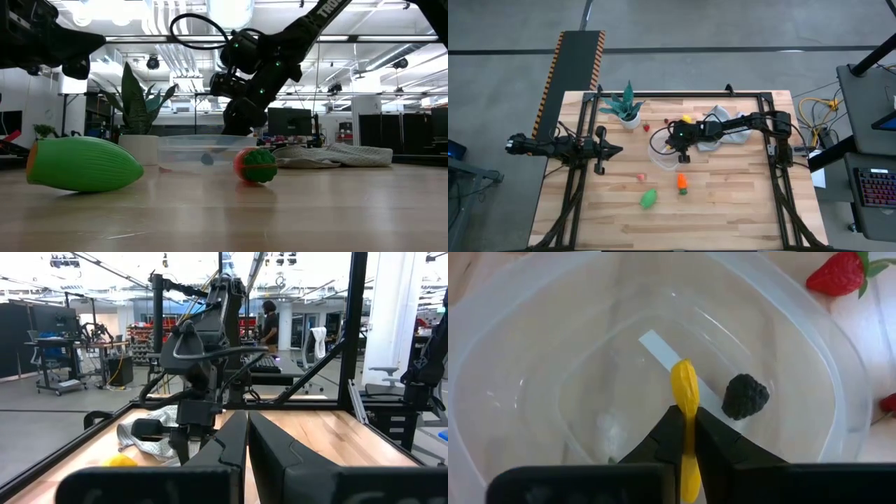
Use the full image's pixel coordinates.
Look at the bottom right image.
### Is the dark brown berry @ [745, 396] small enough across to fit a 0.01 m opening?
No.

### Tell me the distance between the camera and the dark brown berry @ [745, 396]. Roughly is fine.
0.12 m.

